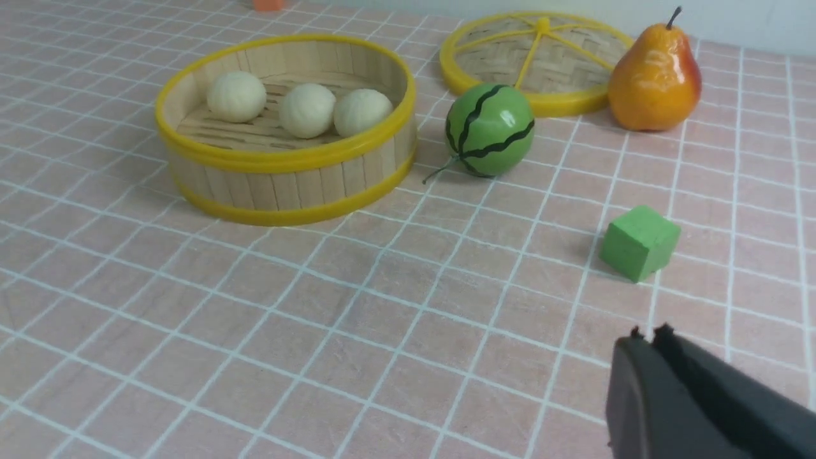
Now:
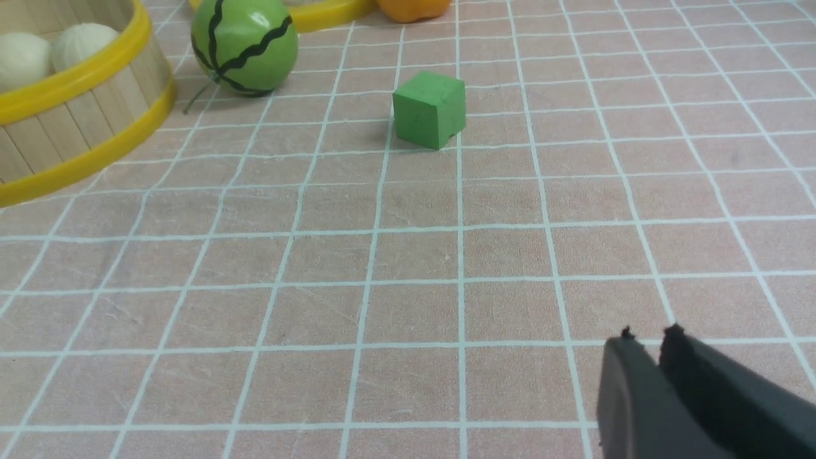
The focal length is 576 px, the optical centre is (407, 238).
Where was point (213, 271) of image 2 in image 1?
[420, 342]
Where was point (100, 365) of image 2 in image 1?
[326, 398]
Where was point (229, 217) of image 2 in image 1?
[440, 294]
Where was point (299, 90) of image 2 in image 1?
[520, 180]
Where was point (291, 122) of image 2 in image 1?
[506, 212]
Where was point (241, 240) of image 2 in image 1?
[446, 320]
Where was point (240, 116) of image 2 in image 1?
[463, 193]
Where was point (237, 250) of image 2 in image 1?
[442, 330]
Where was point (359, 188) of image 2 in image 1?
[554, 302]
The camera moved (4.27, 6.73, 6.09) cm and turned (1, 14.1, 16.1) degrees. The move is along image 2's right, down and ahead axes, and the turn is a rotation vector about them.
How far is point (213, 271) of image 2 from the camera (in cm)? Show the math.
Match in image 1: (420, 342)
Lens distortion: small
Corrected for the turn = (420, 342) rotated by (-1, -14.1, -16.1) degrees = (309, 367)
Parallax in x = 309 − 213 = 96 px
Pixels from centre = 309 − 407 = -98 px
Depth = (focal length × move right − pixels from centre × move ahead) / parallax = (576 × 4.27 − (-98) × 6.09) / 96 = (2459.52 − (-596.82)) / 96 = 3056.34 / 96 = 31.8 cm
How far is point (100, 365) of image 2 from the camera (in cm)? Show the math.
Match in image 1: (326, 398)
Lens distortion: small
Corrected for the turn = (326, 398) rotated by (-1, -14.1, -16.1) degrees = (228, 456)
Parallax in x = 228 − 100 = 128 px
Pixels from centre = 228 − 407 = -179 px
Depth = (focal length × move right − pixels from centre × move ahead) / parallax = (576 × 4.27 − (-179) × 6.09) / 128 = (2459.52 − (-1090.11)) / 128 = 3549.63 / 128 = 27.7 cm
